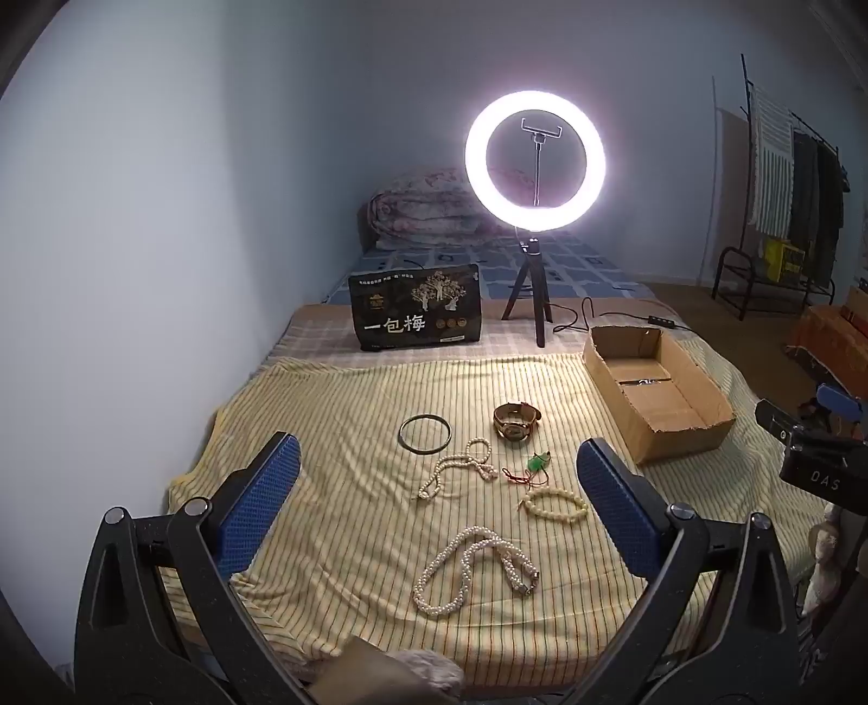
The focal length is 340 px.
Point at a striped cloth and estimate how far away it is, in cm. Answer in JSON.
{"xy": [339, 561], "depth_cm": 27.4}
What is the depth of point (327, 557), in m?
0.28
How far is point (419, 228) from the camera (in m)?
1.29
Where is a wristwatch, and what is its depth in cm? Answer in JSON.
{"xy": [519, 410], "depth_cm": 45.3}
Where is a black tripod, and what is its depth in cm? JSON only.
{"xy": [531, 265], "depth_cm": 60.5}
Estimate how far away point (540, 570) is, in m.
0.26
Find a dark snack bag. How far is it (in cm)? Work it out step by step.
Pixel: (399, 307)
Opposite edges: (352, 313), (480, 301)
Span in pixels = √((480 − 352)² + (313 − 301)²) = 129 px
True span ≈ 23.5 cm
Distance = focal length × true span ÷ span in pixels = 340 × 23.5 ÷ 129 = 61.9 cm
